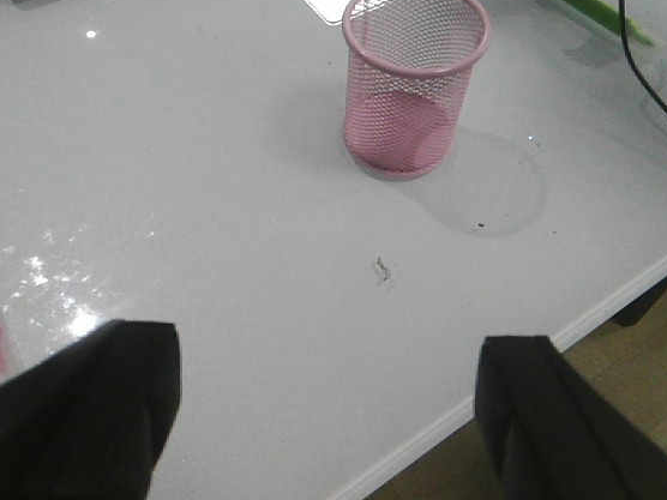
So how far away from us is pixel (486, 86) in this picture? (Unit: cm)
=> 46.2 centimeters
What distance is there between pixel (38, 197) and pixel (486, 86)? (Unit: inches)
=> 13.4 inches
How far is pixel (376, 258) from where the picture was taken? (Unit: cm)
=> 38.1 centimeters
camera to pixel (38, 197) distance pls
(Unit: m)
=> 0.405 meters
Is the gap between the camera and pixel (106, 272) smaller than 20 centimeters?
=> no
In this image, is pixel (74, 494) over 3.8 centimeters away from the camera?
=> yes
